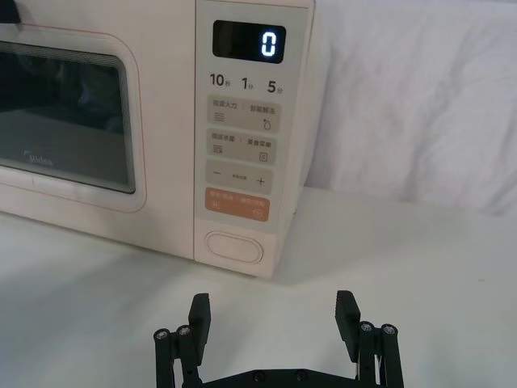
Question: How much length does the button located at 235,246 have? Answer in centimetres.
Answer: 5.5

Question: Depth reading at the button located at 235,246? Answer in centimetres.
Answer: 29.8

